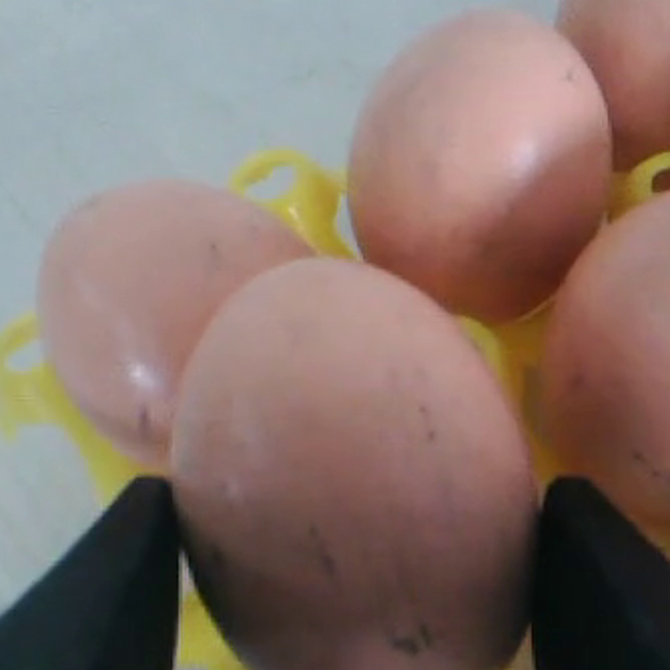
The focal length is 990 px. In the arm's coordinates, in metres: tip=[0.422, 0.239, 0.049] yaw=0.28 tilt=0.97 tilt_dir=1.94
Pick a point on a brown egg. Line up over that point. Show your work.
Brown egg: pixel (348, 418)
Where the gripper would land: (361, 547)
Offset right in the picture ≈ 0.002 m
Offset up in the picture ≈ 0.003 m
Picture right, in the arm's axes = (cos(yaw), sin(yaw)) = (cos(0.28), sin(0.28)) = (0.961, 0.276)
Picture up, in the arm's axes = (-sin(yaw), cos(yaw)) = (-0.276, 0.961)
Move = offset right · picture right + offset up · picture up = 0.002 · (0.961, 0.276) + 0.003 · (-0.276, 0.961) = (0.001, 0.003) m
New position = tip + move = (0.422, 0.239) + (0.001, 0.003) = (0.423, 0.242) m
Distance to move = √(0.001² + 0.003²) = 0.003 m
Lined up before the move (within 0.02 m)? 0.003 < 0.02, so yes
